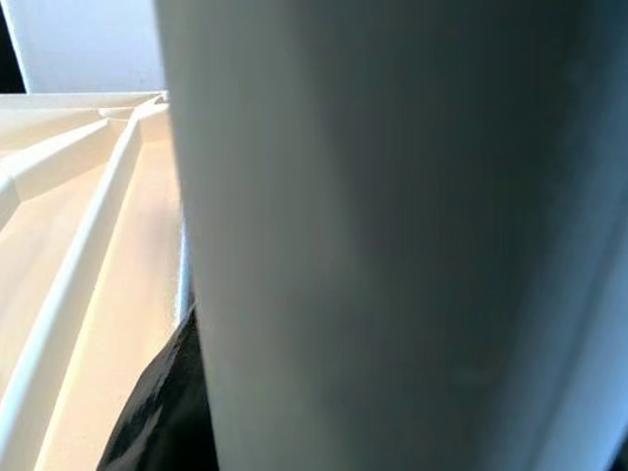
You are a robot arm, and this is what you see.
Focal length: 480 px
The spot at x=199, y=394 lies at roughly 0.063 meters from the camera.
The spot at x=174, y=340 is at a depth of 0.072 meters.
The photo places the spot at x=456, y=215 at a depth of 0.044 meters.
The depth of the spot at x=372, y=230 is 0.046 meters.
